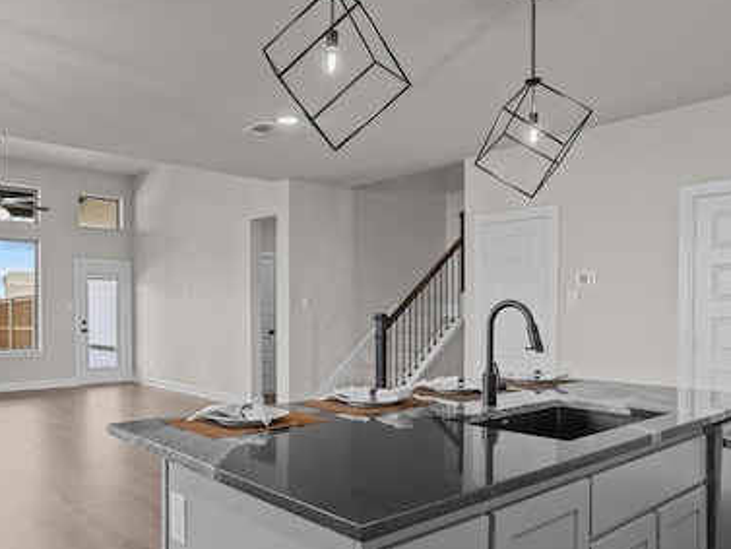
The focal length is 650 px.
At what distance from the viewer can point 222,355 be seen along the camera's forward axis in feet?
27.6

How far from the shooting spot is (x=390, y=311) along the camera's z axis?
26.0 ft

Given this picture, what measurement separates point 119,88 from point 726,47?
11.6 ft

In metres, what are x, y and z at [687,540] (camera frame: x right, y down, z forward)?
(1.03, 0.87, 2.18)

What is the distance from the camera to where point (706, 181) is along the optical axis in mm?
4745

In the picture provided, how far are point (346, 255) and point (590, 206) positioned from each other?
3216mm

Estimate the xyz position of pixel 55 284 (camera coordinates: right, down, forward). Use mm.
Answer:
(-4764, 143, 9475)

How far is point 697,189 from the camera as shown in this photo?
4762 mm

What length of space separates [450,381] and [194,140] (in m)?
3.63

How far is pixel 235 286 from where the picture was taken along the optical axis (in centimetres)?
830

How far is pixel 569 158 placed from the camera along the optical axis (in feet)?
17.9

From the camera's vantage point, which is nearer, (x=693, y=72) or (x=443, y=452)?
(x=443, y=452)

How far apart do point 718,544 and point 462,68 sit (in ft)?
9.23

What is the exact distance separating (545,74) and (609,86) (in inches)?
20.1

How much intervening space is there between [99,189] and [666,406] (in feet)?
31.3

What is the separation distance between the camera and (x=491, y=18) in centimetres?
340

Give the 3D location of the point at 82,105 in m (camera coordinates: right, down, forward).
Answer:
(-2.01, -1.19, 4.48)

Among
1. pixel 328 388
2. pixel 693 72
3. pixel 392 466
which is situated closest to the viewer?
pixel 392 466

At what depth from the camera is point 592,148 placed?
17.5ft

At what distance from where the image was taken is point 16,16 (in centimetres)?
310

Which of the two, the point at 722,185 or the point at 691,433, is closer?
the point at 691,433

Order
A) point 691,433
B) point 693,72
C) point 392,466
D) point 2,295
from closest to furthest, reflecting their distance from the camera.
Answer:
1. point 392,466
2. point 691,433
3. point 693,72
4. point 2,295
